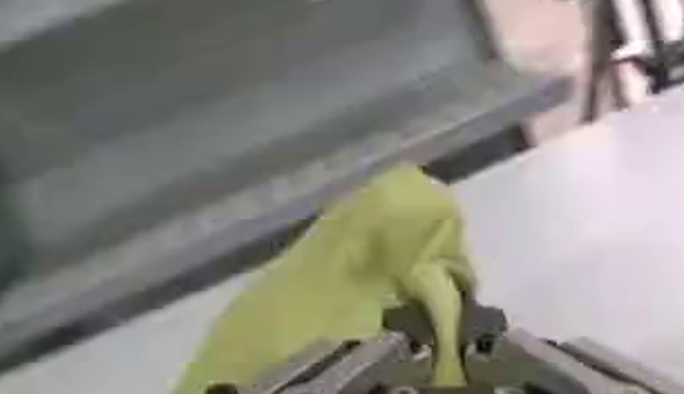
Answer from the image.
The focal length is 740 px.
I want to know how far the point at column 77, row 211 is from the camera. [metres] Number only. 1.34
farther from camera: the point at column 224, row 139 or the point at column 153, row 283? point at column 224, row 139
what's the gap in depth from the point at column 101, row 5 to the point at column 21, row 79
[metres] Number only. 0.34
